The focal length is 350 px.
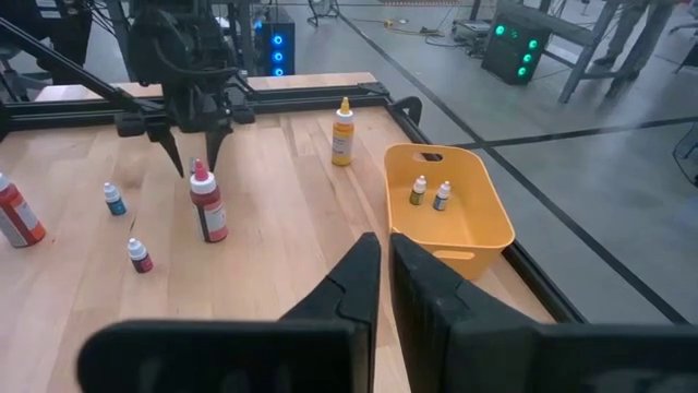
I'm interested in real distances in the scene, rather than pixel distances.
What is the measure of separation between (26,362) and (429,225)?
48.0cm

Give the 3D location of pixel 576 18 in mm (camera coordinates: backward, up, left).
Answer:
(-3617, 1838, -2398)

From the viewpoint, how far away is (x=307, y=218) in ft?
1.694

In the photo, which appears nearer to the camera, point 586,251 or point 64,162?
point 64,162

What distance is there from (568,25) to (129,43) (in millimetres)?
3773

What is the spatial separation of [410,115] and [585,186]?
1841 millimetres

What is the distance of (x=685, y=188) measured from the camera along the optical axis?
2.142m

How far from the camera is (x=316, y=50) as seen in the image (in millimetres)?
3702

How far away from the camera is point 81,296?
392 millimetres

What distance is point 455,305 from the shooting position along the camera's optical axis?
0.211 ft

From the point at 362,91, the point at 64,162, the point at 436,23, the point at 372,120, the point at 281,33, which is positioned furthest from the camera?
the point at 436,23

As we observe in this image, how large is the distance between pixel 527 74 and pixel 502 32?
0.494m

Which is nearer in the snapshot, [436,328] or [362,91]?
[436,328]

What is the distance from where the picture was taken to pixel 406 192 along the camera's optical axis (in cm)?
57.2

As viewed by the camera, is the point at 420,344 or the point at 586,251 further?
the point at 586,251

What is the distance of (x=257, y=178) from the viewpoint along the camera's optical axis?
581 millimetres

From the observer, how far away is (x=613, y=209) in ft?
6.318

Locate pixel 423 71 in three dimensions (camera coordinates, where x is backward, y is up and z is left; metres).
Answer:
(-3.495, 1.233, -0.788)

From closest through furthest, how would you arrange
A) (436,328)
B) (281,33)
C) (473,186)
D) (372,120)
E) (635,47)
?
(436,328) < (473,186) < (372,120) < (281,33) < (635,47)

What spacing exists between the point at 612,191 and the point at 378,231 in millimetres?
2176

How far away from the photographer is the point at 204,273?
42.8cm

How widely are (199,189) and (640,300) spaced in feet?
5.899

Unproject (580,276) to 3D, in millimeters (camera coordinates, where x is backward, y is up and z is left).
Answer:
(-1530, -349, -1032)
